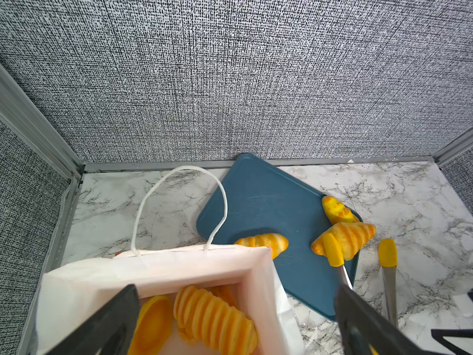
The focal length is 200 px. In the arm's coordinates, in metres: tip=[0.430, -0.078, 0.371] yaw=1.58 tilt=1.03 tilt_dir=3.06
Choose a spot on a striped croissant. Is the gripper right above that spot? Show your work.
Striped croissant: pixel (274, 240)
Going straight down, the gripper lands at: (207, 305)
Gap right in the image ~ 0.136 m
Gap up in the image ~ 0.111 m
Image right, in the arm's axes = (cos(yaw), sin(yaw)) = (cos(1.58), sin(1.58)) = (-0.009, 1.000)
Image up, in the arm's axes = (-sin(yaw), cos(yaw)) = (-1.000, -0.009)
Move = gap right * image right + gap up * image up = 0.136 * (-0.009, 1.000) + 0.111 * (-1.000, -0.009) = (-0.112, 0.135) m
Goal = tip + move = (0.430, -0.078) + (-0.112, 0.135) = (0.318, 0.057) m
Distance to move = sqrt((-0.112)**2 + 0.135**2) = 0.175 m
Lined up (within 0.02 m)? 0.175 >= 0.02, so no
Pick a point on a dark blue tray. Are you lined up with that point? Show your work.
Dark blue tray: pixel (274, 203)
Going straight down, the gripper lands at: (207, 305)
Gap right in the image ~ 0.165 m
Gap up in the image ~ 0.213 m
Image right, in the arm's axes = (cos(yaw), sin(yaw)) = (cos(1.58), sin(1.58)) = (-0.009, 1.000)
Image up, in the arm's axes = (-sin(yaw), cos(yaw)) = (-1.000, -0.009)
Move = gap right * image right + gap up * image up = 0.165 * (-0.009, 1.000) + 0.213 * (-1.000, -0.009) = (-0.214, 0.163) m
Goal = tip + move = (0.430, -0.078) + (-0.214, 0.163) = (0.216, 0.085) m
Distance to move = sqrt((-0.214)**2 + 0.163**2) = 0.269 m
Lined up (within 0.02 m)? 0.269 >= 0.02, so no
